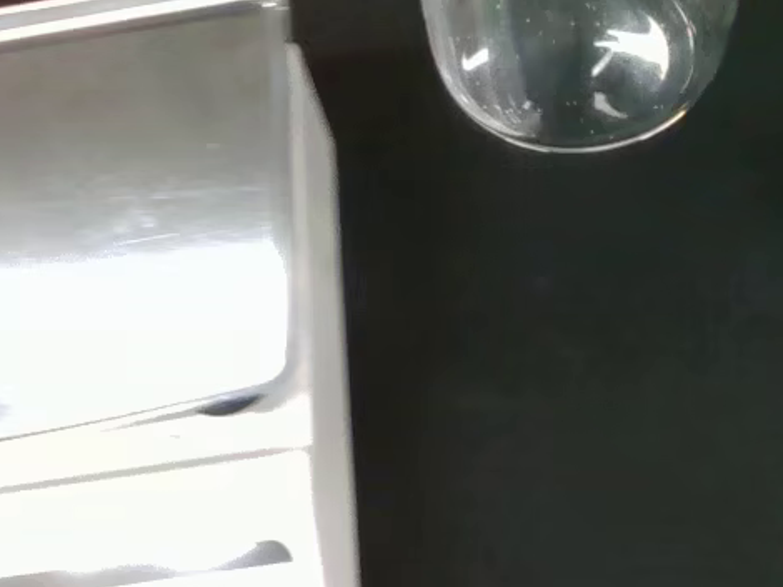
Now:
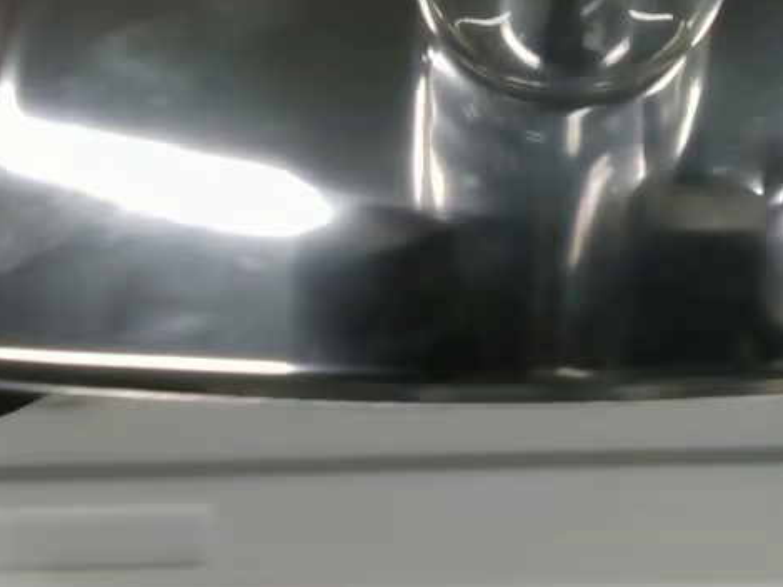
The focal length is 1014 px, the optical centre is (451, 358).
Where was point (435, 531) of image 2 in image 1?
out of view
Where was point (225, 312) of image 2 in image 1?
out of view
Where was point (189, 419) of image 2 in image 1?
out of view
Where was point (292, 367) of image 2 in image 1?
out of view
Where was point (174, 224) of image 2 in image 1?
out of view
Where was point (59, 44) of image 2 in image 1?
out of view
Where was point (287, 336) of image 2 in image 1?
out of view
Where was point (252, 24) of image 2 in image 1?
out of view
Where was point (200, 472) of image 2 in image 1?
out of view
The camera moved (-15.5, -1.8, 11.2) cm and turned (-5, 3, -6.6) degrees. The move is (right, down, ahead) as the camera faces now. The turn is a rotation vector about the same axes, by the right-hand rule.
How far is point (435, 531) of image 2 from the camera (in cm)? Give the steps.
Match in image 1: out of view, so can't triangulate
Depth ≈ 14.2 cm
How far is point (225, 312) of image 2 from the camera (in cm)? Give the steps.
Match in image 1: out of view, so can't triangulate
Depth ≈ 14.1 cm
